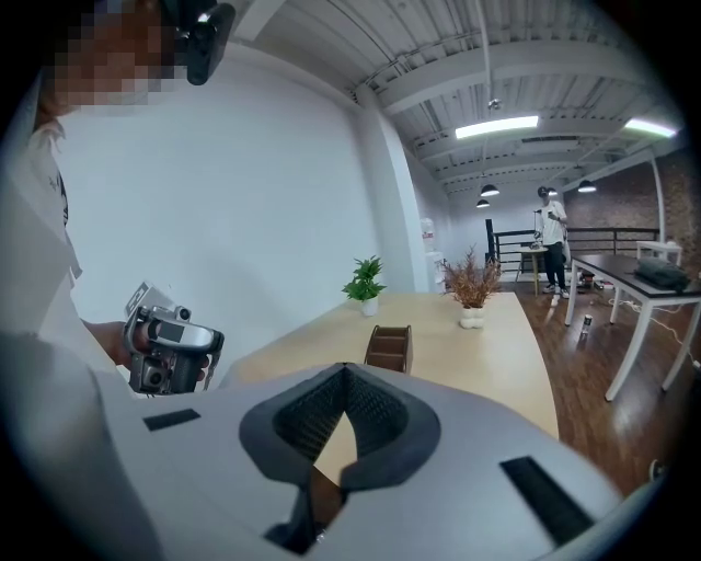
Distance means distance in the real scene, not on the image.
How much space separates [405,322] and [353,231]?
77.7cm

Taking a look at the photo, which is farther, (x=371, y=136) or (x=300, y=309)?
(x=371, y=136)

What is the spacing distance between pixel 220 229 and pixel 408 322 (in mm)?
881

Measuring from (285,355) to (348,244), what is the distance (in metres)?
0.810

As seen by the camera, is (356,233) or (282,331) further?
(356,233)

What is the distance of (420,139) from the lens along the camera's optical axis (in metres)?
2.007

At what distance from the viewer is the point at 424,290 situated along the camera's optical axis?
4.973 ft

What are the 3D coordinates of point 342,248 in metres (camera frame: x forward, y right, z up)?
(1.093, -0.057, 0.216)

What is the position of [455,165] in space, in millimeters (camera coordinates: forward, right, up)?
(2809, 2263, 2487)

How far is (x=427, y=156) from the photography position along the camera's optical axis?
7.264 ft

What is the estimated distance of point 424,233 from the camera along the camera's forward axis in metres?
1.773

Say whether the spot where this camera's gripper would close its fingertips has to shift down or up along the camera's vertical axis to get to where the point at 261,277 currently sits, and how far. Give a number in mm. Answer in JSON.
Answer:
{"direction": "up", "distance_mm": 65}

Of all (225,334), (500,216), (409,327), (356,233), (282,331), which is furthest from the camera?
(500,216)

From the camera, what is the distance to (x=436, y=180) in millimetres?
3166

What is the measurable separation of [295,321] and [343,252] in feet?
1.782

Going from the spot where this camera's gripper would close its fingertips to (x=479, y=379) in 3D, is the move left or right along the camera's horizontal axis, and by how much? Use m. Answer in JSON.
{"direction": "right", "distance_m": 0.304}

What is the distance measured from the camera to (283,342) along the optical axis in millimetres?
714

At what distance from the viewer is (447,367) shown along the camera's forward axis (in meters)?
0.362

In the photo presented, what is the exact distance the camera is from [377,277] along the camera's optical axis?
1.417 meters

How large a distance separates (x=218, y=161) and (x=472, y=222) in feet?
15.517

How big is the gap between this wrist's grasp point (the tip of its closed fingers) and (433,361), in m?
0.413

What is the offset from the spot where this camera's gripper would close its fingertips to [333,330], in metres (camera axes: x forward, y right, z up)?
(0.624, -0.072, -0.174)

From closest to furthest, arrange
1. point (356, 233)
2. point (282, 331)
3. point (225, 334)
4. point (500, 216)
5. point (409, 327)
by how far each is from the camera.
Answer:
point (409, 327) → point (225, 334) → point (282, 331) → point (356, 233) → point (500, 216)

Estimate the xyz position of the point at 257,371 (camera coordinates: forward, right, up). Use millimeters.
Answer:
(517, -342, -338)

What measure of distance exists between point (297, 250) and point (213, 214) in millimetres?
441

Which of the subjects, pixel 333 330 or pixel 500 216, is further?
pixel 500 216

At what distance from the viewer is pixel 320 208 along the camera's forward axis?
0.972 m
